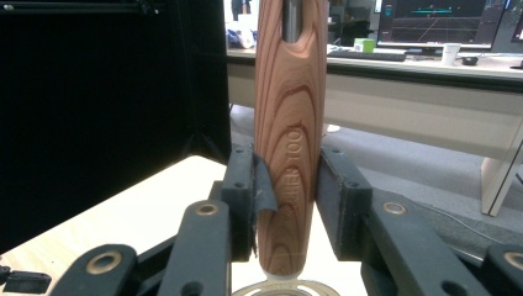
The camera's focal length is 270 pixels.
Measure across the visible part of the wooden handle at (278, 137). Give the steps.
True size: about 2.2 cm
Opposite edges: (255, 137), (319, 139)
Size in pixels = sqrt((319 - 255)^2 + (139 - 137)^2) = 64 px
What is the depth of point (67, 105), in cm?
100.4
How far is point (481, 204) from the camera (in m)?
1.24
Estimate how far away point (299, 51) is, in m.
0.08
